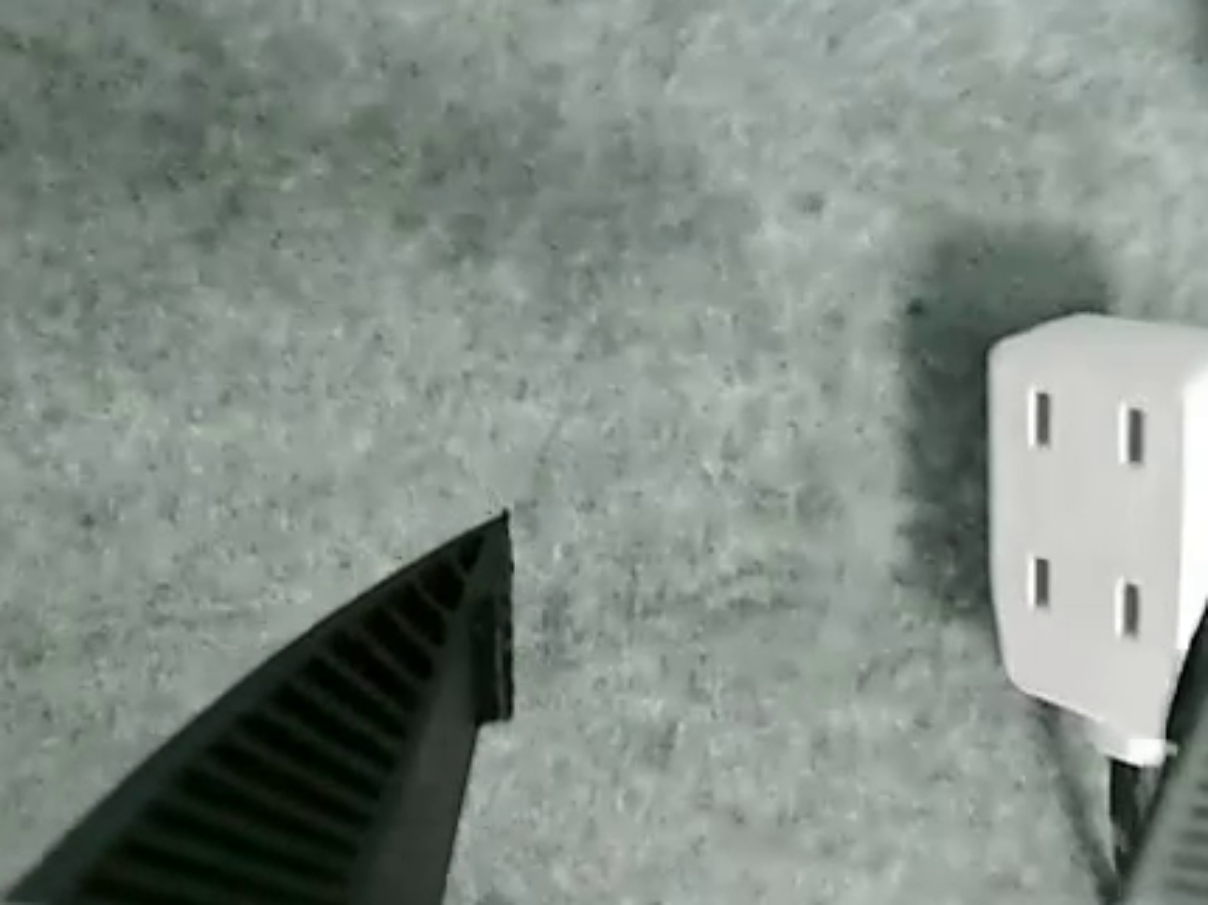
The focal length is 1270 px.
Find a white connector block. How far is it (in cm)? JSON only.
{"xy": [1133, 434], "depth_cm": 15.2}
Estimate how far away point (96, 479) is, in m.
0.187
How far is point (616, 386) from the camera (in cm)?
17.7
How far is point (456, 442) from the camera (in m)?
0.181
